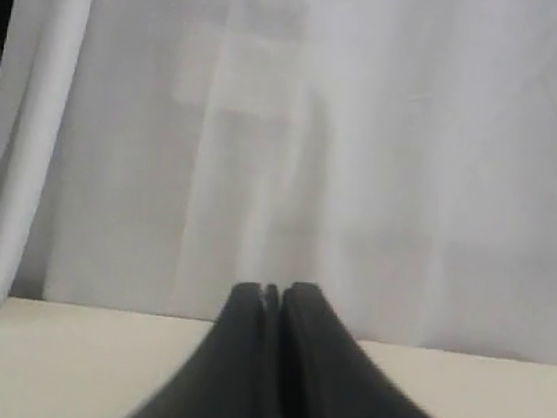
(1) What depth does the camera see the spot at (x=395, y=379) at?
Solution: 66.1 cm
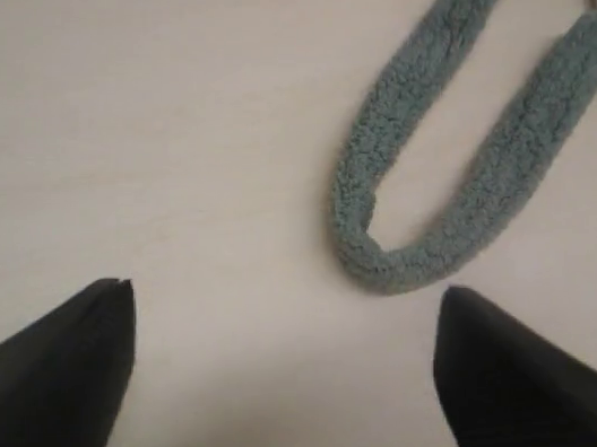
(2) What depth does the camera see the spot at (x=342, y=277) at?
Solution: 27.9 cm
